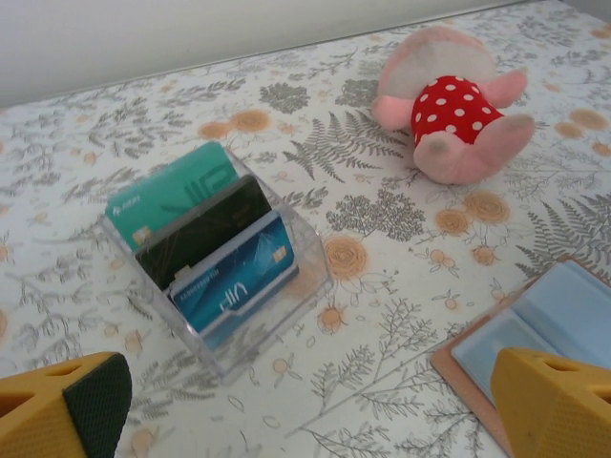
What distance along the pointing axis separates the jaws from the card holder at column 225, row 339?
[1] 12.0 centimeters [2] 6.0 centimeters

[1]

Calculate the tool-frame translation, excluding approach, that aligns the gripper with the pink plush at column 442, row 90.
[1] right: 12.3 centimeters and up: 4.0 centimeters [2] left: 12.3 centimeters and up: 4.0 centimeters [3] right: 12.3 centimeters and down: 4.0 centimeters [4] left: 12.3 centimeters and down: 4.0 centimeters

[1]

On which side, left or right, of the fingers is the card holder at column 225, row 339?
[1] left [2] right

[1]

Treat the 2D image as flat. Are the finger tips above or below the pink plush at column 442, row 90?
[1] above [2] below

[2]

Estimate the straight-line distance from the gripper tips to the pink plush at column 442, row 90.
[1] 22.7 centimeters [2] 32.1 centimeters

[2]

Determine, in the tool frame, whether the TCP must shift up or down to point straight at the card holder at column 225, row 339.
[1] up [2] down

[2]

